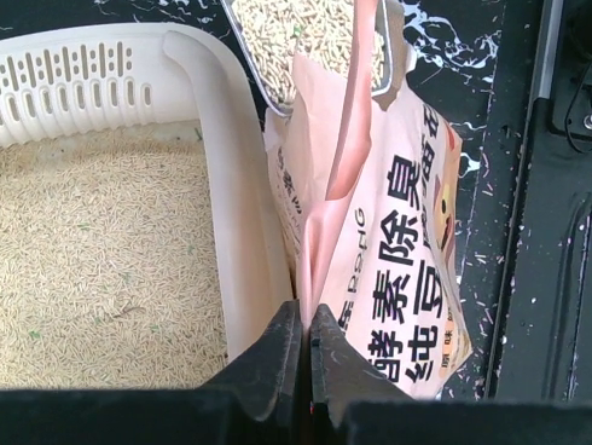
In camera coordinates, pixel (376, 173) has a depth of 7.7 in.
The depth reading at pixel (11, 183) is 16.4 in.
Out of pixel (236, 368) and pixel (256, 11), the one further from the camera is pixel (256, 11).
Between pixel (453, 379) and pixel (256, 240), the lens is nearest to pixel (256, 240).
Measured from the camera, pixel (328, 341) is 4.2 in away.
